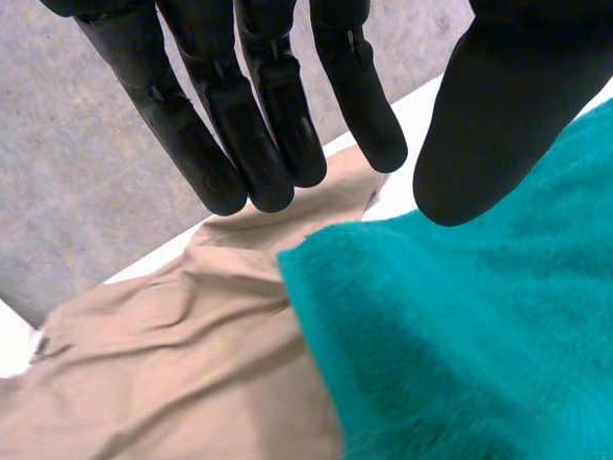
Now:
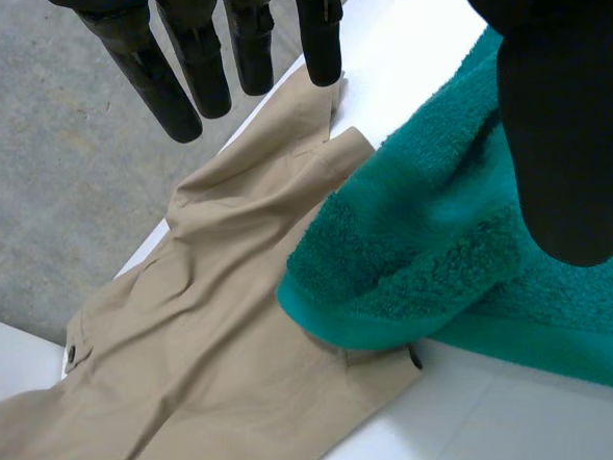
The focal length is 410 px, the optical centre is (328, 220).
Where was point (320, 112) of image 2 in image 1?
[360, 192]
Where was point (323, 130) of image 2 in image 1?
[358, 208]
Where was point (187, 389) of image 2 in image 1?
[143, 433]
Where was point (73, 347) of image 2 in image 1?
[46, 338]
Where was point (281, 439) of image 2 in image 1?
out of view
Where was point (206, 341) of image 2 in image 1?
[179, 387]
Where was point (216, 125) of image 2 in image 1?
hidden
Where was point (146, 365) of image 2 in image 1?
[110, 389]
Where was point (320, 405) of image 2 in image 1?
out of view
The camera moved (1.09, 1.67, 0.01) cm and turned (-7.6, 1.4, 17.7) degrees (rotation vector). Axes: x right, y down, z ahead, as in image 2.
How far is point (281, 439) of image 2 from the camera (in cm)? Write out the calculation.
Match in image 1: out of view, so can't triangulate
Depth by eye ≈ 21.0 cm
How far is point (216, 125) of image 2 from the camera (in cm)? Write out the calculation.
Match in image 1: hidden, so can't triangulate
Depth by eye ≈ 60.3 cm
